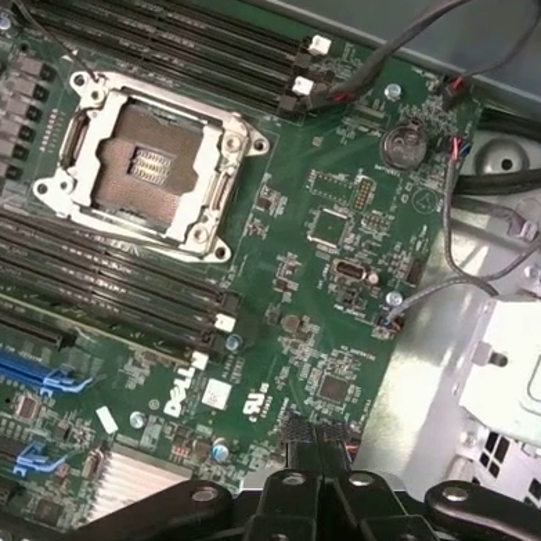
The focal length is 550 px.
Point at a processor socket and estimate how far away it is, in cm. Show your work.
Position in the image: (152, 155)
Endpoints: (66, 137), (230, 194)
Size in the image = sqrt((230 - 66)^2 + (194 - 137)^2) = 174 px
Physical size: about 8.5 cm
Distance = focal length * physical size / size in the image = 550 * 8.5 / 174 = 26.9 cm
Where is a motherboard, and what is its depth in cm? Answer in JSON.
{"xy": [125, 262], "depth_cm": 26.8}
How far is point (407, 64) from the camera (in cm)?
26.7
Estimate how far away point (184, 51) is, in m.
0.264
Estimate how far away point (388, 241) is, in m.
0.270
